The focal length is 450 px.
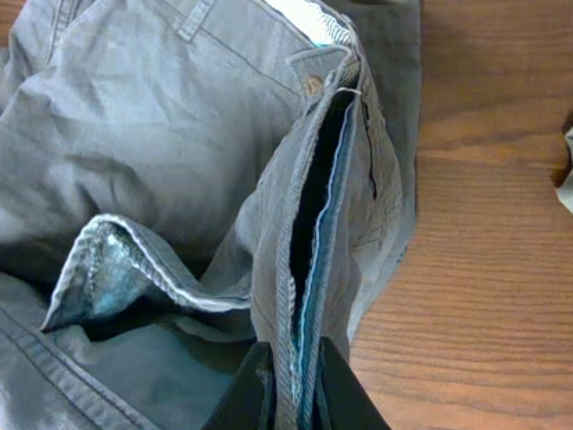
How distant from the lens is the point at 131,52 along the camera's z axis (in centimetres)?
30.0

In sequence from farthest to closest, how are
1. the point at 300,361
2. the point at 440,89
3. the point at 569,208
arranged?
the point at 440,89 → the point at 569,208 → the point at 300,361

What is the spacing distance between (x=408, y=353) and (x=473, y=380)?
46 mm

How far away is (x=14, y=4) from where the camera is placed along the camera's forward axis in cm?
34.2

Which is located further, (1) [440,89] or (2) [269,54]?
(1) [440,89]

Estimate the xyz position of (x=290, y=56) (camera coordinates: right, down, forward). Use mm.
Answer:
(3, -101, 285)

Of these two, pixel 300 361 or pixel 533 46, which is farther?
pixel 533 46

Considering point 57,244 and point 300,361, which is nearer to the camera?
point 300,361

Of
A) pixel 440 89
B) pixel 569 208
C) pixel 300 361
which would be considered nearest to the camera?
pixel 300 361

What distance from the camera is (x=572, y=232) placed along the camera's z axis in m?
0.30

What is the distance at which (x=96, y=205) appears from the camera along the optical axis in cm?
30.3

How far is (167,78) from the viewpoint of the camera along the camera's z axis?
298 millimetres

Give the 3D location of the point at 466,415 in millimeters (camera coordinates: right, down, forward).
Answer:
(121, 134, 300)

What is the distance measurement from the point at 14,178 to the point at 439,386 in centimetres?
31.6

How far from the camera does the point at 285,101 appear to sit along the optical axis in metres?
0.29

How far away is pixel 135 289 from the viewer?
0.29m

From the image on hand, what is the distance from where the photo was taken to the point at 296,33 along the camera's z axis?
28.2 centimetres

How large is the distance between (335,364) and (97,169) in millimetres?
265

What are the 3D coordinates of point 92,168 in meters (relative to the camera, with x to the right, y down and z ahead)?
(-0.130, -0.031, 0.302)

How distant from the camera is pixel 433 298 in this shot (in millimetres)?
306

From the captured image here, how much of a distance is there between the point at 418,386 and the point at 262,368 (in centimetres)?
25.7

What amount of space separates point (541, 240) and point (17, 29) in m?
0.40

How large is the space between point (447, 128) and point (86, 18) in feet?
0.85
